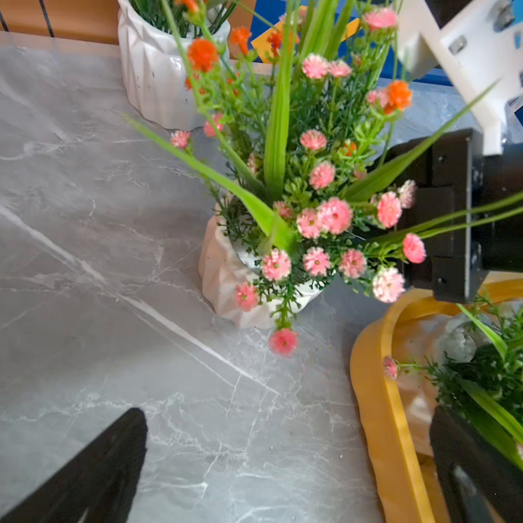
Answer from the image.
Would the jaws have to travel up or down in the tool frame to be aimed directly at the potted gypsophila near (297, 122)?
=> up
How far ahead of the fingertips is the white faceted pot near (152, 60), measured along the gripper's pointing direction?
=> 20.2cm
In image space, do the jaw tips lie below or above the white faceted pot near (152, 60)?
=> below
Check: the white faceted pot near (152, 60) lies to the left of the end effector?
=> yep
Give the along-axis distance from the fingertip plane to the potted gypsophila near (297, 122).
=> 6.0cm
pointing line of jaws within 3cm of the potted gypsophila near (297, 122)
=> nope
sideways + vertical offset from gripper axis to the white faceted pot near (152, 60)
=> 10.6cm to the left, 11.2cm up
